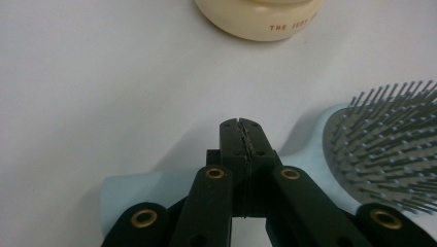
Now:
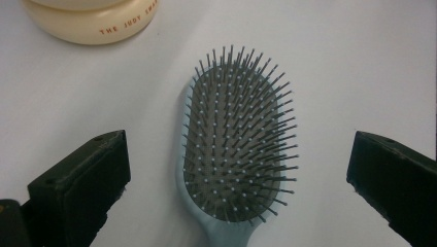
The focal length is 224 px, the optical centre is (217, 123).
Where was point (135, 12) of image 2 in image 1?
[305, 15]
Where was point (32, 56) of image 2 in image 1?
[187, 38]
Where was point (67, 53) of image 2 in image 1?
[219, 42]
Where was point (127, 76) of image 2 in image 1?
[277, 77]
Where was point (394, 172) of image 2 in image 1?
on the gripper
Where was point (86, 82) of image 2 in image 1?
[237, 75]
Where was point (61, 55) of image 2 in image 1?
[214, 43]
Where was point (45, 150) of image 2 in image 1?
[197, 135]
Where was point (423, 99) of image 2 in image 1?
out of view
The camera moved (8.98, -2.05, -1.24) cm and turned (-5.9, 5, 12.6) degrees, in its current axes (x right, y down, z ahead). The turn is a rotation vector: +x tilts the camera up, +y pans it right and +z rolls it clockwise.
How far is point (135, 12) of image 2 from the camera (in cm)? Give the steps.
Same point in image 1: (305, 15)
Lens distortion: small
With the camera's turn undone = (305, 15) rotated by (5.9, -5, -12.6) degrees = (259, -27)
Disparity in x = 259 − 135 = 124 px
Pixels from centre = 259 − 217 = 42 px
Depth = (focal length × move right − pixels from centre × move ahead) ÷ disparity = (224 × 8.98 − 42 × (-1.24)) ÷ 124 = (2011.52 − (-52.08)) ÷ 124 = 2063.6 ÷ 124 = 16.6 cm
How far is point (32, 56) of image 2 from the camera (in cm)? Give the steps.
Same point in image 1: (187, 38)
Lens distortion: small
With the camera's turn undone = (187, 38) rotated by (5.9, -5, -12.6) degrees = (143, 20)
Disparity in x = 143 − 32 = 111 px
Pixels from centre = 143 − 217 = -74 px
Depth = (focal length × move right − pixels from centre × move ahead) ÷ disparity = (224 × 8.98 − (-74) × (-1.24)) ÷ 111 = (2011.52 − 91.76) ÷ 111 = 1919.76 ÷ 111 = 17.3 cm
